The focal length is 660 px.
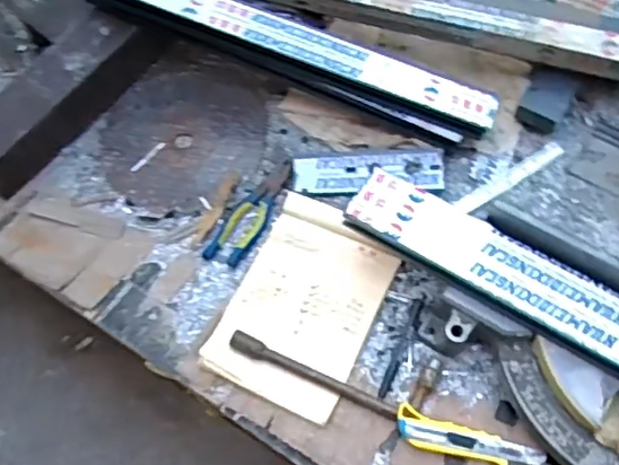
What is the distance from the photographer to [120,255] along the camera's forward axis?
2.944 feet

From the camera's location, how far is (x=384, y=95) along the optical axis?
90.7 cm

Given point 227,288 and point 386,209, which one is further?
point 227,288

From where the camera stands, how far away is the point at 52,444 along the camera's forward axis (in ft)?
4.720

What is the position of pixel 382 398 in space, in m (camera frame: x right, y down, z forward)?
(0.088, 0.202, 0.804)

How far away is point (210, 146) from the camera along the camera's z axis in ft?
3.217

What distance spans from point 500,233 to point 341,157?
0.900 feet

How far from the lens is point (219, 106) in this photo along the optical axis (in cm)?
102.9

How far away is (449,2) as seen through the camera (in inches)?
36.15

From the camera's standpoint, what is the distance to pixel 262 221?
915 mm

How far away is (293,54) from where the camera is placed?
2.991 ft

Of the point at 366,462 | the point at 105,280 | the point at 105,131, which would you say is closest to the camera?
the point at 366,462

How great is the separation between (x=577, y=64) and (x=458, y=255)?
33.9cm

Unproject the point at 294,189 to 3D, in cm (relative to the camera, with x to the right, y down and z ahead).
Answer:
(-2.2, -6.1, 93.5)

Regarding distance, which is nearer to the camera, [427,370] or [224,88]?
[427,370]

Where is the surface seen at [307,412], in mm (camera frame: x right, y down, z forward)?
(-2, 214, 789)

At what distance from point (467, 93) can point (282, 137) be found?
0.273 m

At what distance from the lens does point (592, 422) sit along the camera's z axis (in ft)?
2.372

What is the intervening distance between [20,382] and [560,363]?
1196 millimetres

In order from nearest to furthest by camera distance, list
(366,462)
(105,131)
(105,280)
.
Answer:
(366,462)
(105,280)
(105,131)

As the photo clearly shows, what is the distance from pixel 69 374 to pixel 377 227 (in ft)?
3.236

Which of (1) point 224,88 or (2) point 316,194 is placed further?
(1) point 224,88

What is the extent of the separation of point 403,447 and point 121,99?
0.646 metres
